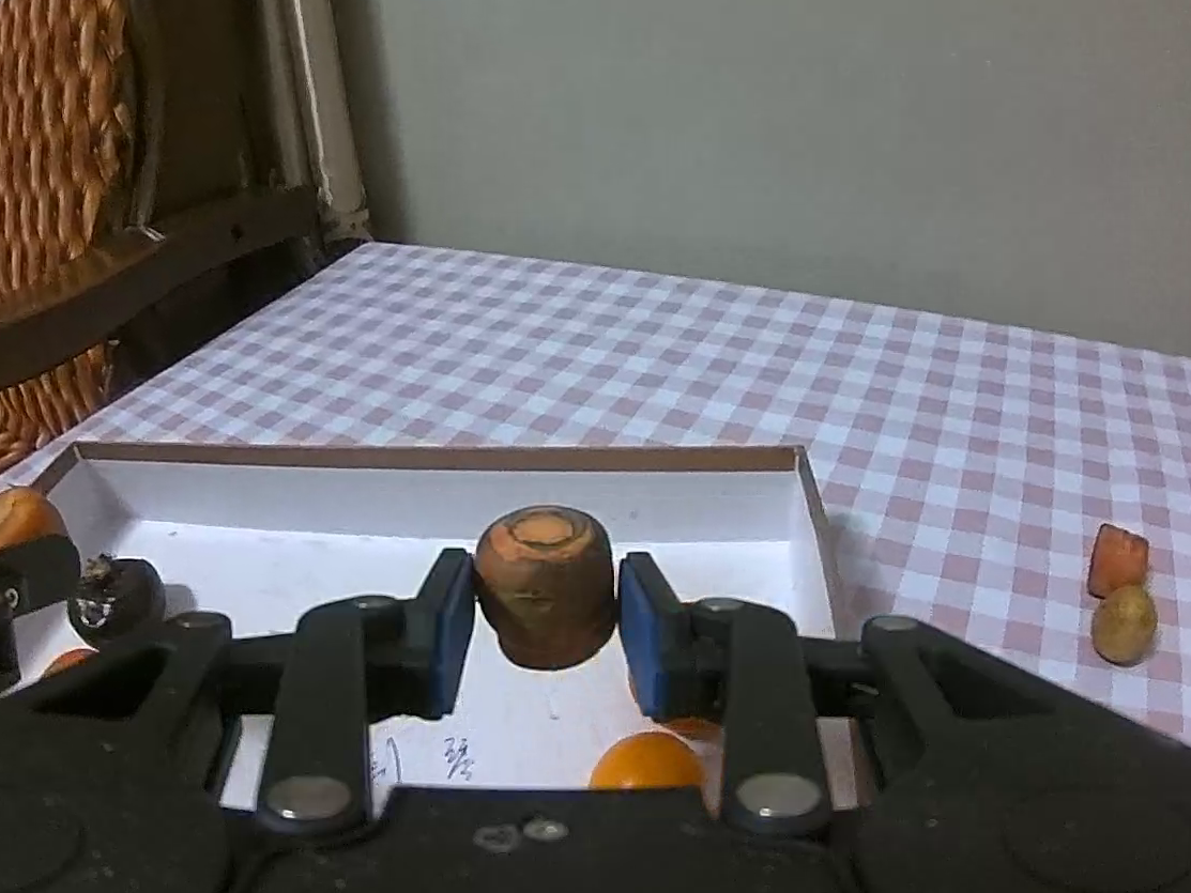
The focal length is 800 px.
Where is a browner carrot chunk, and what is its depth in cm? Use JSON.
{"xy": [546, 597], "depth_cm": 13.3}
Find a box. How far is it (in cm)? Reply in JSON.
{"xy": [812, 510], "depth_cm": 25.7}
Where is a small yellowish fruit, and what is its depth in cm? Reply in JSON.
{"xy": [1121, 622], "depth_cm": 20.6}
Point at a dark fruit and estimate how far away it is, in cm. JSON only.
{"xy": [117, 597], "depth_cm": 27.1}
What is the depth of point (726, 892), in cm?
4.6
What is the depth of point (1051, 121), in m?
0.397
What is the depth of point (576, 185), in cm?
61.4
